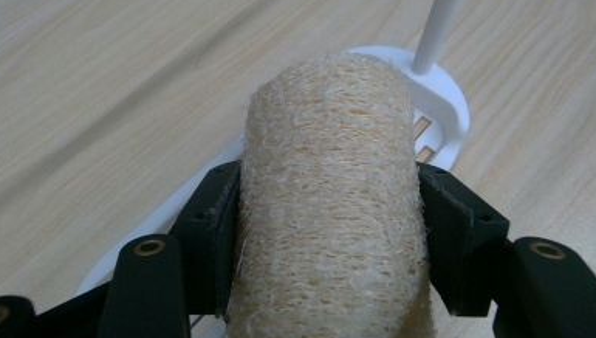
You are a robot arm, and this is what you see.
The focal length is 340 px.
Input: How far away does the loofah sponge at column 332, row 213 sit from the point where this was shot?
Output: 0.060 m.
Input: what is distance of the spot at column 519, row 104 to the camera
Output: 0.147 m.
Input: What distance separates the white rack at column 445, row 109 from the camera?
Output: 0.132 m.
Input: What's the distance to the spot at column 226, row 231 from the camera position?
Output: 0.071 m.
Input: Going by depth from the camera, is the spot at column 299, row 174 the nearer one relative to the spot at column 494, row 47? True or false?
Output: True.
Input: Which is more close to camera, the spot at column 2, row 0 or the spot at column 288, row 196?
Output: The spot at column 288, row 196.
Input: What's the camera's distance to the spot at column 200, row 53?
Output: 0.167 m.
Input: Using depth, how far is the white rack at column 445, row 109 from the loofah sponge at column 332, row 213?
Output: 0.094 m.
